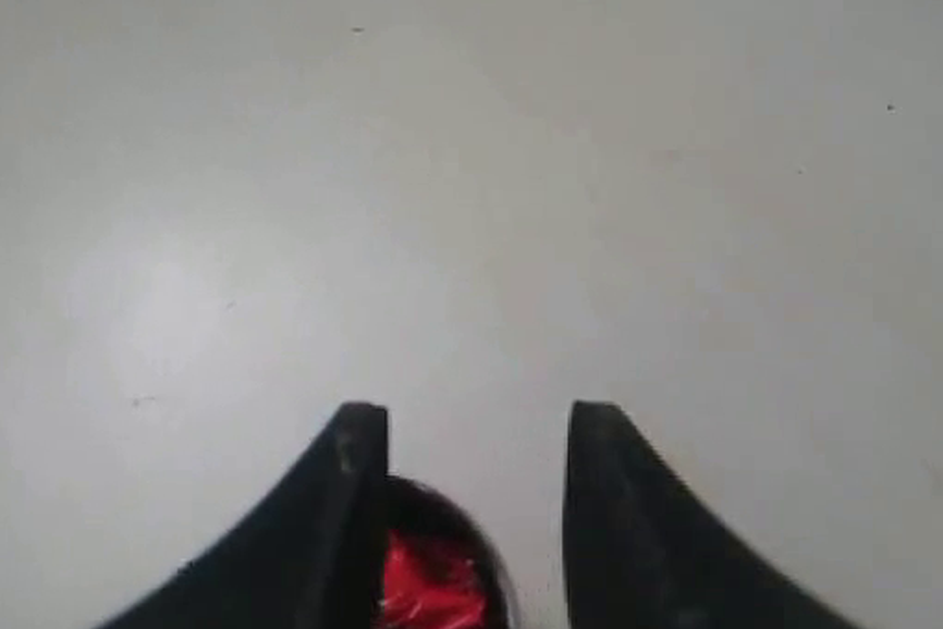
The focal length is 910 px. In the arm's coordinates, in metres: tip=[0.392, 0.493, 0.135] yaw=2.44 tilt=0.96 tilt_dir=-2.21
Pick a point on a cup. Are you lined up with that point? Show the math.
Cup: pixel (498, 616)
Going straight down, the gripper lands at: (506, 595)
Offset right in the image: about -0.002 m
Offset up in the image: about -0.003 m
Image right, in the arm's axes = (cos(yaw), sin(yaw)) = (cos(2.44), sin(2.44)) = (-0.764, 0.645)
Image up, in the arm's axes = (-sin(yaw), cos(yaw)) = (-0.645, -0.764)
Move = offset right * image right + offset up * image up = -0.002 * (-0.764, 0.645) + (-0.003) * (-0.645, -0.764) = (0.003, 0.001) m
New position = tip + move = (0.392, 0.493) + (0.003, 0.001) = (0.395, 0.494) m
Distance to move = sqrt(0.003^2 + 0.001^2) = 0.003 m
Lined up (within 0.02 m)? 0.003 < 0.02, so yes
